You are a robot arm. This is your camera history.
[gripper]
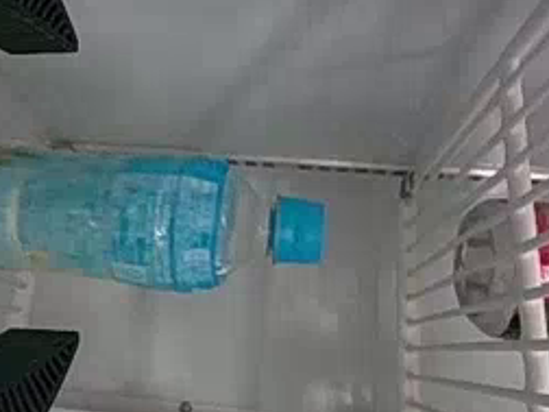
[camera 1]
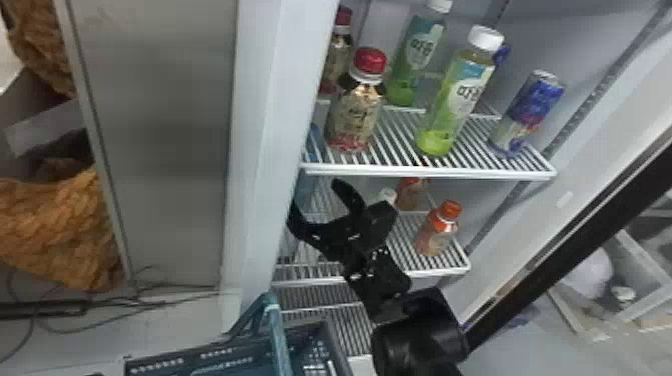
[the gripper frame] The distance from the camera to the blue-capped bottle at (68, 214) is 19.7cm.
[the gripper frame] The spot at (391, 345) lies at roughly 36.0cm from the camera.
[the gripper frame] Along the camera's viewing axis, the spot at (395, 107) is 27.7cm out.
